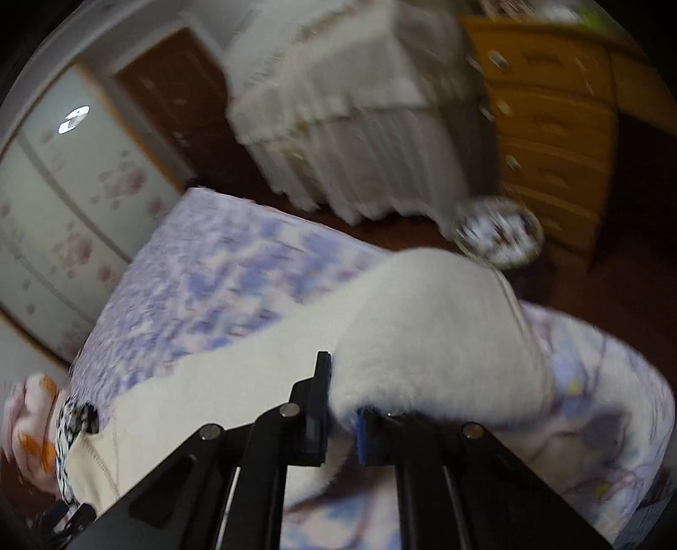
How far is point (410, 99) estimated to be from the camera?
19.51 inches

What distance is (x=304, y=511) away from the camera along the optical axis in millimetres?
132

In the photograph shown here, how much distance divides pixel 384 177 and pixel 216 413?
91.1 centimetres

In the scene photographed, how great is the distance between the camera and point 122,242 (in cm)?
149.1

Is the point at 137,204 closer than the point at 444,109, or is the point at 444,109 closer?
the point at 444,109

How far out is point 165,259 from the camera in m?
0.621

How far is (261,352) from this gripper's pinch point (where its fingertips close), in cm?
12.2

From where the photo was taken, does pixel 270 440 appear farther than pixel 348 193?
No

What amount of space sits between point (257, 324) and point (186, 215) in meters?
0.742

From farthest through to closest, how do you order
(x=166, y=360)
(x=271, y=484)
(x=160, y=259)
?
(x=160, y=259)
(x=166, y=360)
(x=271, y=484)

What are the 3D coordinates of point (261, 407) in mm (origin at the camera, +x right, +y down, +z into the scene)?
(-64, 96, 192)

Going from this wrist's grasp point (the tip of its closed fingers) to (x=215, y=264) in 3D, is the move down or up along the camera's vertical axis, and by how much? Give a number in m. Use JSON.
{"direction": "up", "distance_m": 0.080}

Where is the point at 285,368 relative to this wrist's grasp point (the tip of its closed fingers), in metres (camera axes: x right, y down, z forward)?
(-0.045, 0.027, 0.074)

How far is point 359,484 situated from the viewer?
13.0cm

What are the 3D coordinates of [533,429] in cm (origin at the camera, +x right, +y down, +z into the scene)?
(10.7, 7.6, 9.7)

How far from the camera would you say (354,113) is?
0.681 m

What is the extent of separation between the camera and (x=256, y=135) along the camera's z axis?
3.974 feet

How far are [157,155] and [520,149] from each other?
265.0 cm

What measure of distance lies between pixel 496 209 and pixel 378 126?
16.93 inches

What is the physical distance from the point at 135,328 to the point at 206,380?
433 millimetres

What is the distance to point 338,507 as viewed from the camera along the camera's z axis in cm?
12.6

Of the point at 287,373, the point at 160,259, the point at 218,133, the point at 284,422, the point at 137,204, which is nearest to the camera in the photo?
the point at 284,422

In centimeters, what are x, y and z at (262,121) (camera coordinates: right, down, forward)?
(-39.3, -86.1, 107.1)

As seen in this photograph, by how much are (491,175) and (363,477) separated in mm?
927

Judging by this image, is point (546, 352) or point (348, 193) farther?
point (348, 193)

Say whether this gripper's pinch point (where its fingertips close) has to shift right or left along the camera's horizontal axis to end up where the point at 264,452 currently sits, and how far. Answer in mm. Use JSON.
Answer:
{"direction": "left", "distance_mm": 21}

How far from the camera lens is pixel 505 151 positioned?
1.674 ft
